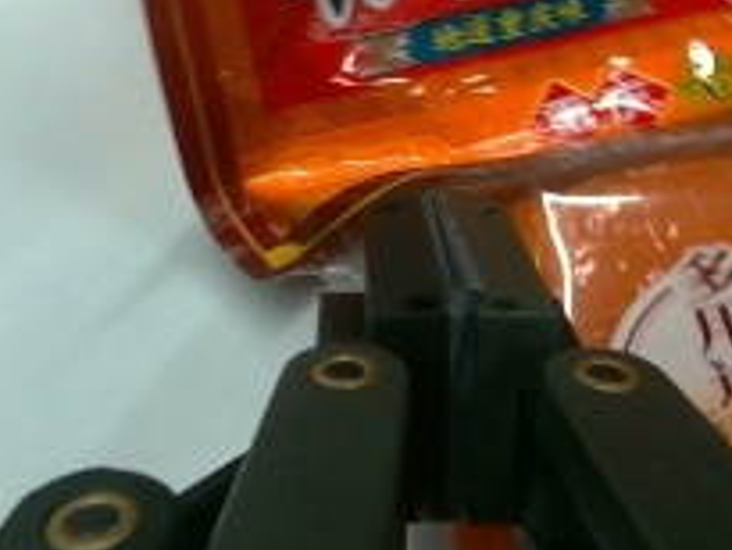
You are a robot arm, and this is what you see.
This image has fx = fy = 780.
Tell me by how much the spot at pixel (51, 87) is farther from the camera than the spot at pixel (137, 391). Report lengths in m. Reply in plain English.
The camera's distance to the spot at pixel (51, 87) is greater than its distance to the spot at pixel (137, 391) by 0.02 metres.

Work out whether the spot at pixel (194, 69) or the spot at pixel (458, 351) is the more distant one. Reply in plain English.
Of the spot at pixel (194, 69) and the spot at pixel (458, 351), the camera is farther from the spot at pixel (194, 69).

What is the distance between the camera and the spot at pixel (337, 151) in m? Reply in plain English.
The camera is separated from the spot at pixel (337, 151) by 0.12 metres.

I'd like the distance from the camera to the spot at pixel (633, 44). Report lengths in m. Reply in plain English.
The depth of the spot at pixel (633, 44) is 0.12 metres.

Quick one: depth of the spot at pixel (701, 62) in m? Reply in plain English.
The depth of the spot at pixel (701, 62) is 0.12 metres.

